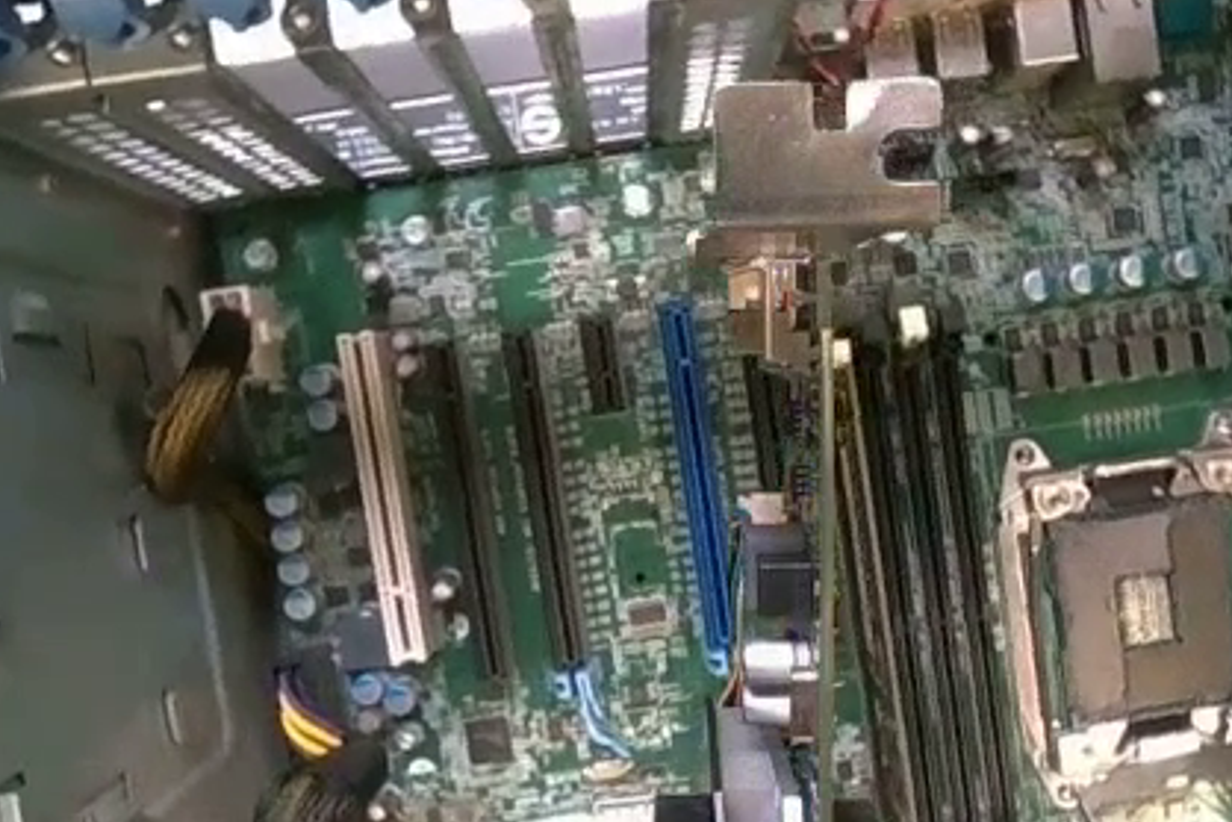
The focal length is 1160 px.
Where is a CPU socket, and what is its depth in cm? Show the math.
Position in the image: (1142, 578)
Edge pixels: (1124, 462), (1164, 759)
Apparent size = sqrt((1164 - 1124)**2 + (759 - 462)**2) = 300 px
Physical size ~ 8.1 cm
Distance from the camera = focal length * physical size / apparent size = 1160 * 8.1 / 300 = 31.3 cm
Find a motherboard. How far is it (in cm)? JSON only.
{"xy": [1156, 682], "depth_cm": 31.5}
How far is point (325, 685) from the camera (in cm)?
30.4
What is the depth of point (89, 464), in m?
0.235
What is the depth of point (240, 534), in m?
0.301
